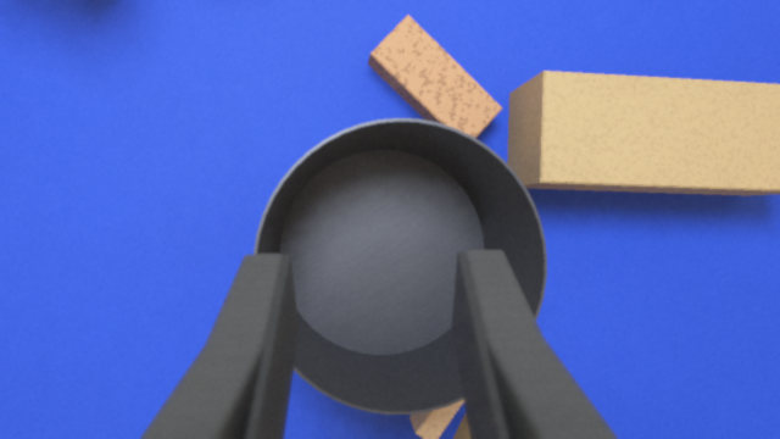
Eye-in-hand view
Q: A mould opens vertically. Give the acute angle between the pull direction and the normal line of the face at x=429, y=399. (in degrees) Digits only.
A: 90
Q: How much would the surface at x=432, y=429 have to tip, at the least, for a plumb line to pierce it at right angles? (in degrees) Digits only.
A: 0
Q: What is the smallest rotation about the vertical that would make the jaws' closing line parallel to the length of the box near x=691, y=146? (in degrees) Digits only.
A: 2
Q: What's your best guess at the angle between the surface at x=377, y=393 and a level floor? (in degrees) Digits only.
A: 89
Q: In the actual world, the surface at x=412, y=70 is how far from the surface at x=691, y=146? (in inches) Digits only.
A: 5
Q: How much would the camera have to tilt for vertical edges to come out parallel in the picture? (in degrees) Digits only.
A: 84
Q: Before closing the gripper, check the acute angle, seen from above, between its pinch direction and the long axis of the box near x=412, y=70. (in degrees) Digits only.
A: 44
